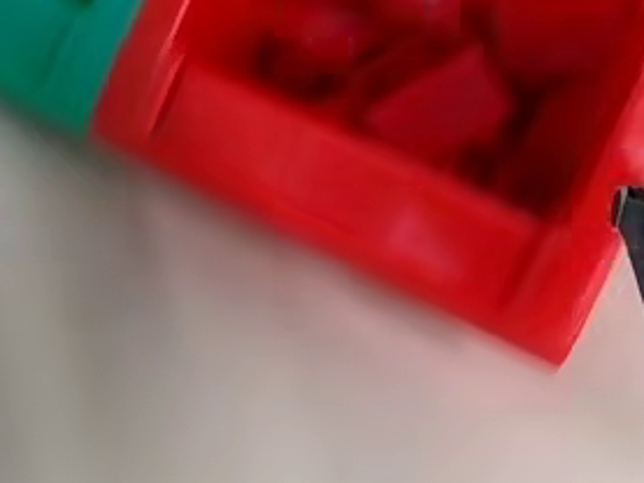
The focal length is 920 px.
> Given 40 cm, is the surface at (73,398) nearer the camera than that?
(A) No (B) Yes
B
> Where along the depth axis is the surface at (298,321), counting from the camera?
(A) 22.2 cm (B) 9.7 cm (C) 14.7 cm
A
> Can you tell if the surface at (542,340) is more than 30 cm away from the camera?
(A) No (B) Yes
A
